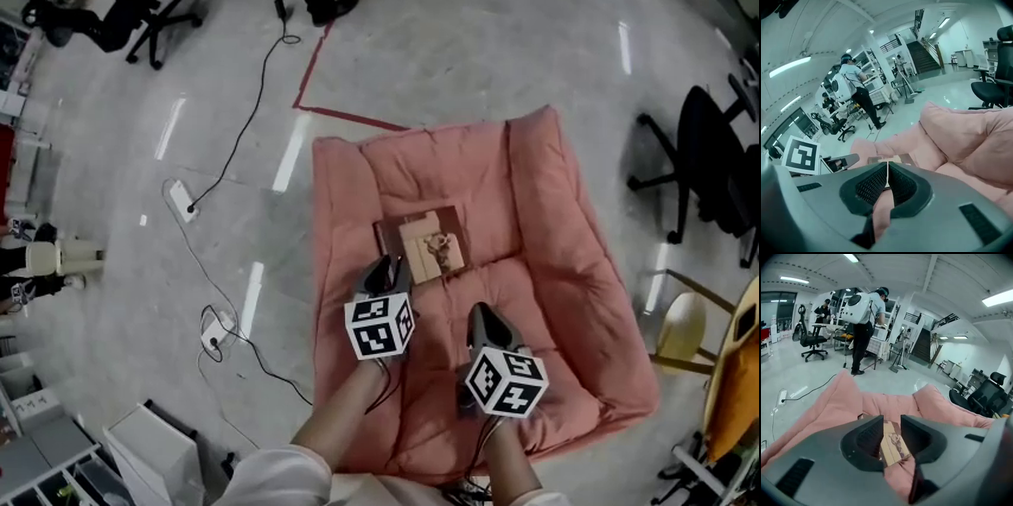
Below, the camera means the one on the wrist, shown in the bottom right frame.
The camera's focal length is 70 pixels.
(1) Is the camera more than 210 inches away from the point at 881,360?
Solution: No.
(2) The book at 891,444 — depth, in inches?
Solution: The range from the camera to the book at 891,444 is 8.6 inches.
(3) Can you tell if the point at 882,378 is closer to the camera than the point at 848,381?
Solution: No.
